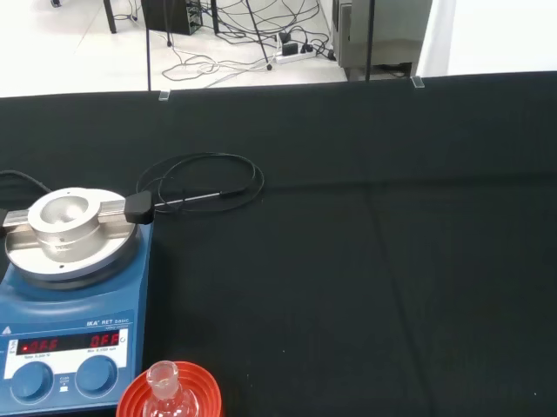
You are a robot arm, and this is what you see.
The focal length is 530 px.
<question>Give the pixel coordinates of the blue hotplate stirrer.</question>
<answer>(65, 343)</answer>
